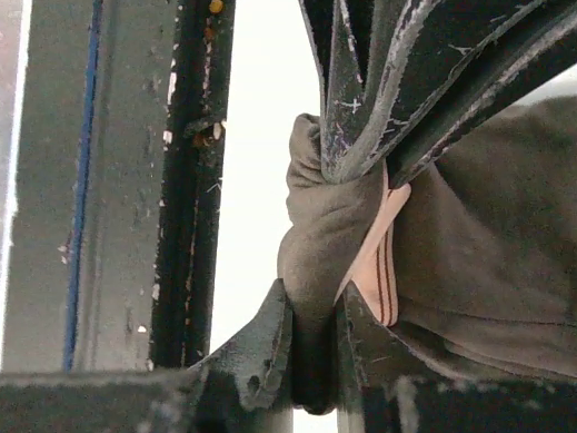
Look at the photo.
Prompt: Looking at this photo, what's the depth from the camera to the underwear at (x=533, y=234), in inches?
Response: 5.7

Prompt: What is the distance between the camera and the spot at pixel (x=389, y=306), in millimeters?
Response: 160

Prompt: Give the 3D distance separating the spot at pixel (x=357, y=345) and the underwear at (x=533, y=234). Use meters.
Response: 0.085

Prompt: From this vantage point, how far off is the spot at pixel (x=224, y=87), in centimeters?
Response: 24.6

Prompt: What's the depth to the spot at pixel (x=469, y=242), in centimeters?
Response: 15.3

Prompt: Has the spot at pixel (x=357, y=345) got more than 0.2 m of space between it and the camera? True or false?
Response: false

